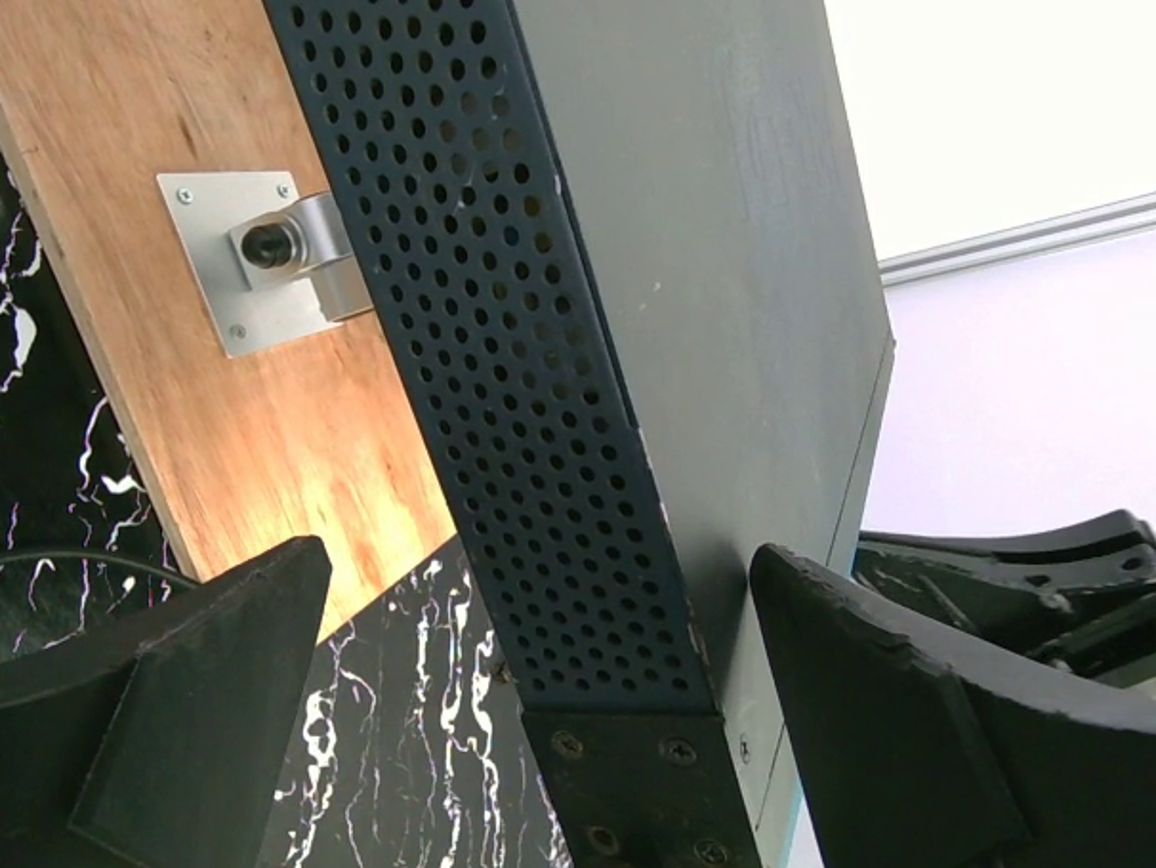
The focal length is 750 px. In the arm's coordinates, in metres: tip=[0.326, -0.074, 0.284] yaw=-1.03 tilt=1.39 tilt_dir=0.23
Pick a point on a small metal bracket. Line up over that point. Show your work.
Small metal bracket: pixel (269, 248)
Spot straight below the gripper: (538, 561)
Offset right in the image ≈ 0.089 m (measured in the arm's xy plane; from this camera angle, the point appears left of the landing spot)
Offset up in the image ≈ 0.214 m
Image right, in the arm's axes = (cos(yaw), sin(yaw)) = (cos(-1.03), sin(-1.03)) = (0.515, -0.857)
Image up, in the arm's axes = (-sin(yaw), cos(yaw)) = (0.857, 0.515)
Move = offset right × image right + offset up × image up = 0.089 × (0.515, -0.857) + 0.214 × (0.857, 0.515) = (0.229, 0.034) m
New position = tip + move = (0.326, -0.074) + (0.229, 0.034) = (0.555, -0.040) m
Distance to move = √(0.229² + 0.034²) = 0.232 m
Lined up already (within 0.02 m)? 0.232 ≥ 0.02, so no
